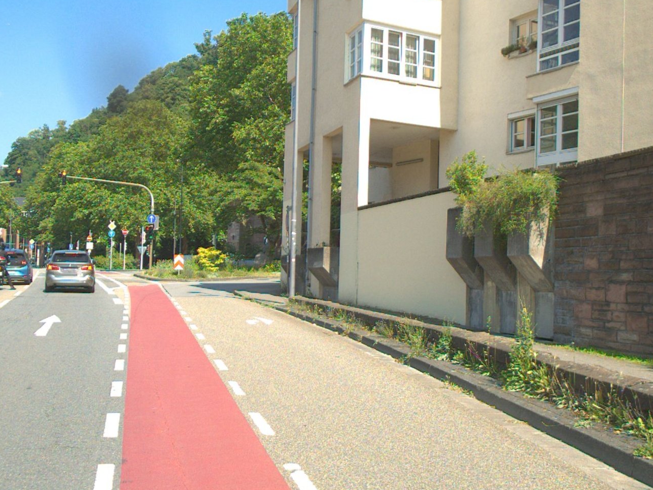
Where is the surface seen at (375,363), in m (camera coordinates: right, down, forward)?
(0.70, 1.64, 11.94)

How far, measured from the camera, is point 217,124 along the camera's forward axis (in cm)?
6395

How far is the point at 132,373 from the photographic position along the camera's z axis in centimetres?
1053

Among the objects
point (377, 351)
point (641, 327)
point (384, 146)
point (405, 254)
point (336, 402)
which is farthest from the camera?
point (384, 146)

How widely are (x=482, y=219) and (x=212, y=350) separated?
5.75 metres

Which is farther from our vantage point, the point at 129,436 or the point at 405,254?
the point at 405,254

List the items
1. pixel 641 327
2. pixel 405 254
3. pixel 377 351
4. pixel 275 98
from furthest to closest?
pixel 275 98, pixel 405 254, pixel 377 351, pixel 641 327

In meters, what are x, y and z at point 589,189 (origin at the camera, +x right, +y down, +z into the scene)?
(4.30, -0.87, 13.78)

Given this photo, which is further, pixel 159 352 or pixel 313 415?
pixel 159 352

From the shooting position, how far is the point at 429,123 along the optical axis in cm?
2584

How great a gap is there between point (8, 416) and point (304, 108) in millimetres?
23818

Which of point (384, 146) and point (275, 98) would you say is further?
point (275, 98)

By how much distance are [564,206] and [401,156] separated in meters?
16.2

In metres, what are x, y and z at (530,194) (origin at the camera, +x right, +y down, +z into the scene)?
(3.58, -0.84, 14.68)

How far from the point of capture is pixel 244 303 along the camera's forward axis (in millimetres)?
26173

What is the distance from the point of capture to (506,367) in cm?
1000

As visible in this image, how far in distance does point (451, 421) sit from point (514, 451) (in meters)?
1.15

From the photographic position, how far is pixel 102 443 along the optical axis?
6.69 m

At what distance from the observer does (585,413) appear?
7.67 meters

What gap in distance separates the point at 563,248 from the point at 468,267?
9.41 ft

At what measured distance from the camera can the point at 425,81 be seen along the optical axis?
25999mm

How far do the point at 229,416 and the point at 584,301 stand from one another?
8049mm

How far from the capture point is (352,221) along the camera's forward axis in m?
24.9
